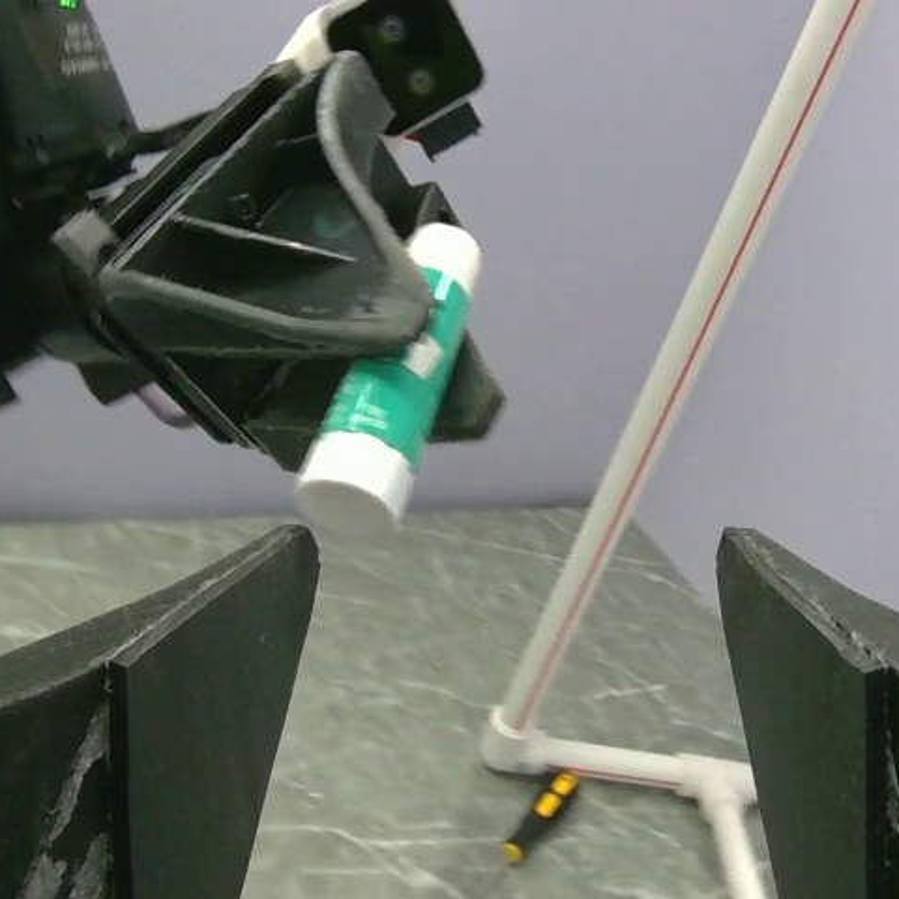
The camera sees the small white cap located at x=354, y=482 at a depth of 6 inches.
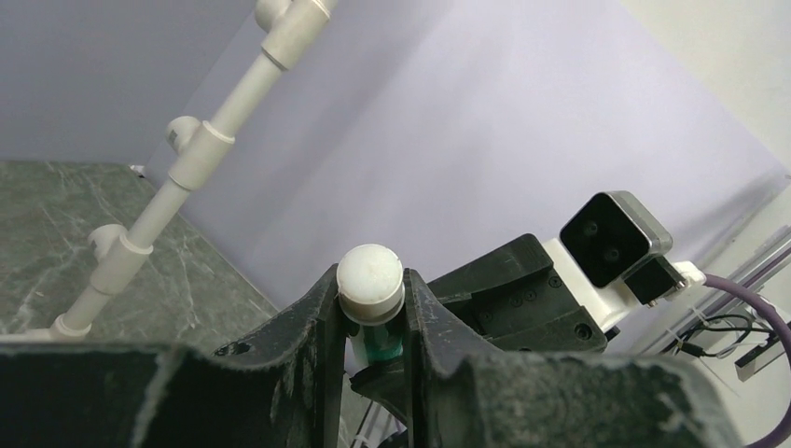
The camera sees the small white cap located at x=369, y=274 at a depth of 5 inches.
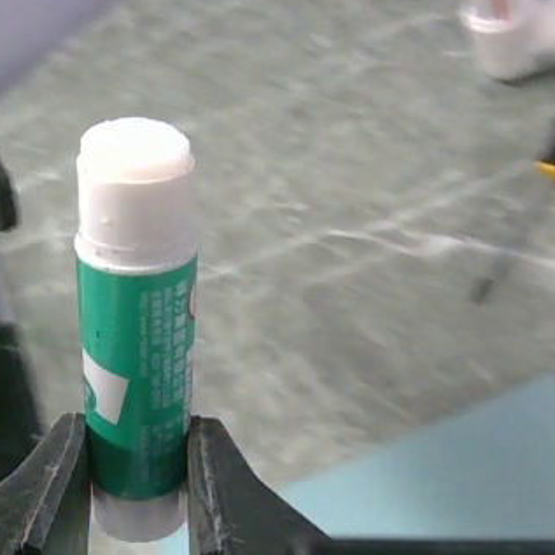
The camera sees the green glue stick at a depth of 4 inches.
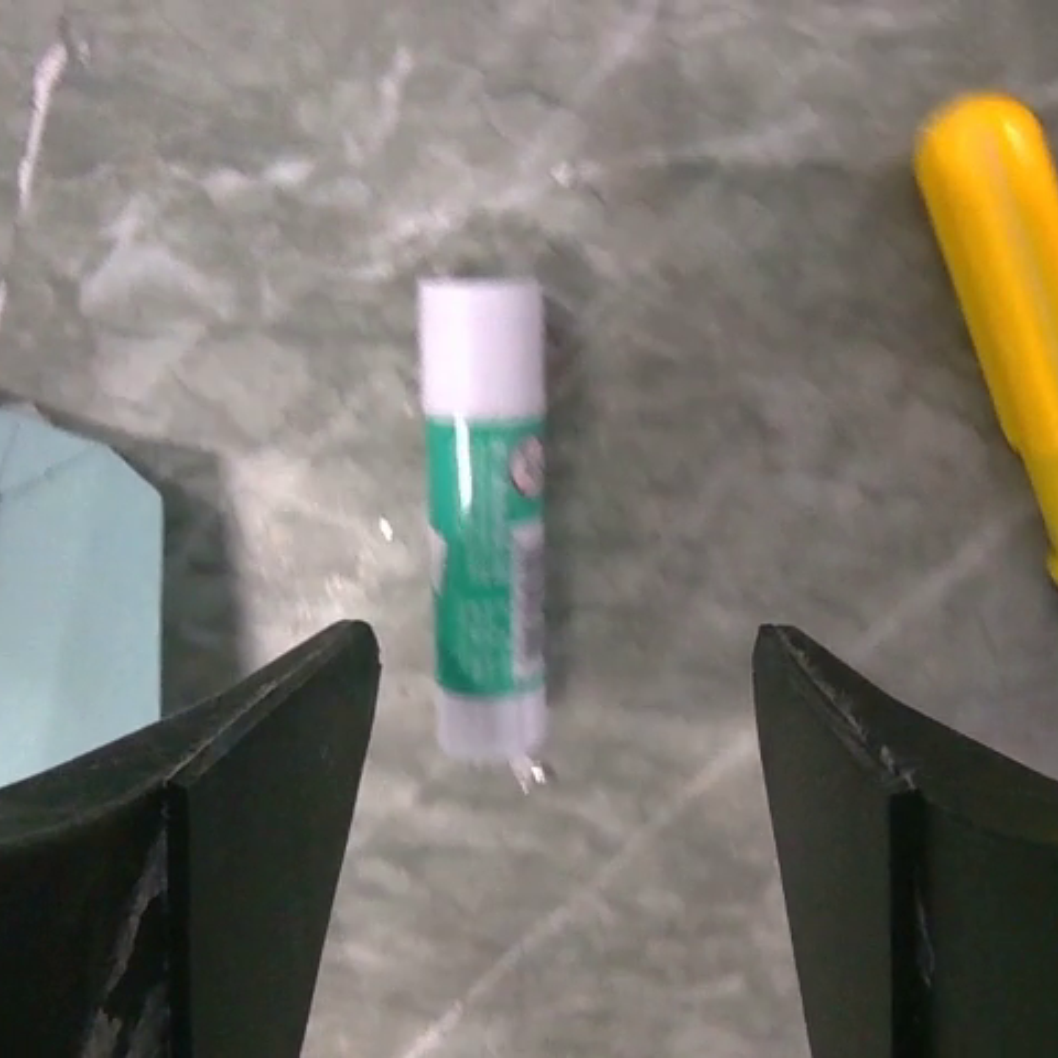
The camera sees the yellow-handled screwdriver at a depth of 6 inches.
